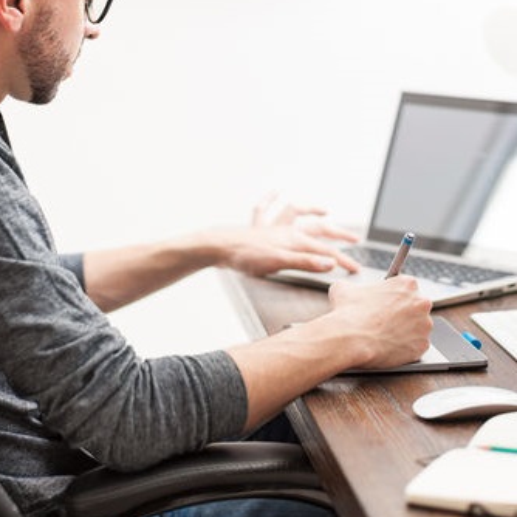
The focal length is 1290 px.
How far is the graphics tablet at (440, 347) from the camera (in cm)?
136.4
